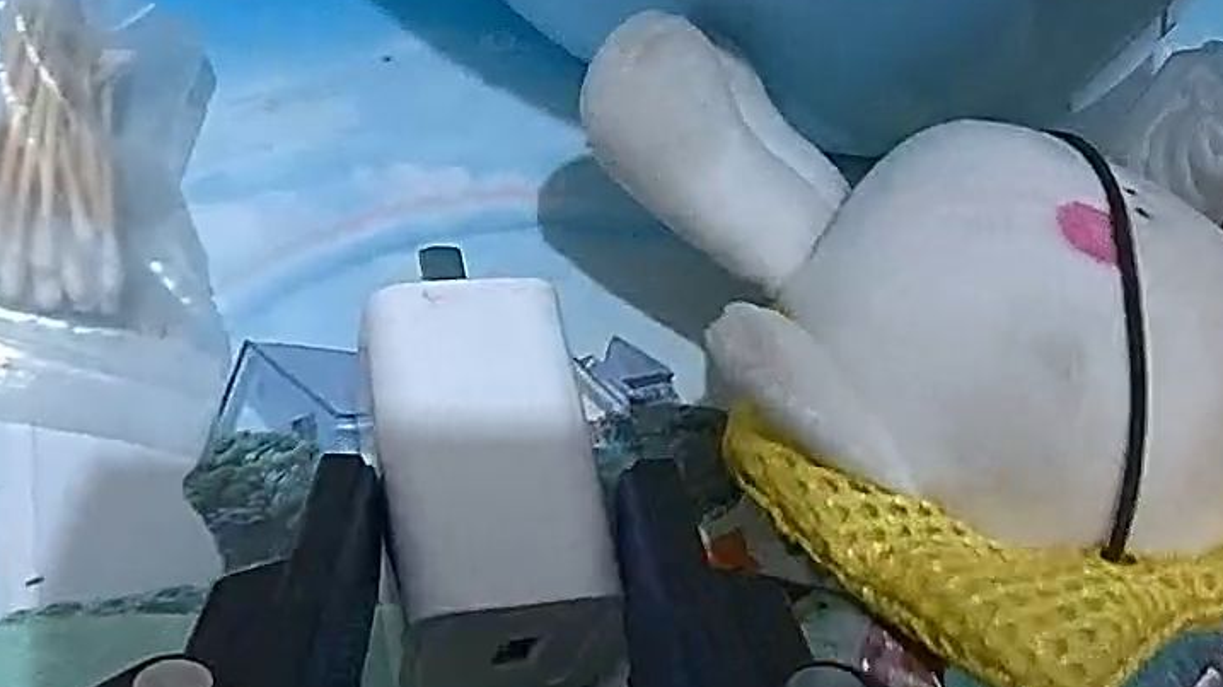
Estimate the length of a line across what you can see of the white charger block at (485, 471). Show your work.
Actual size: about 2.4 cm
Edges: (386, 484), (596, 457)
Size in the image = sqrt((596 - 386)^2 + (484 - 457)^2) = 212 px
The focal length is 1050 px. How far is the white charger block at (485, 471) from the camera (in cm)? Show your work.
Distance = focal length * actual size / size in the image = 1050 * 2.4 / 212 = 11.9 cm
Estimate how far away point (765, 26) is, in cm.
17.3
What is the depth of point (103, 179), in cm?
16.6
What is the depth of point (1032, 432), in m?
0.11
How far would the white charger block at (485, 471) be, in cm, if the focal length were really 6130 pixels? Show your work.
Distance = focal length * actual size / size in the image = 6130 * 2.4 / 212 = 69.4 cm
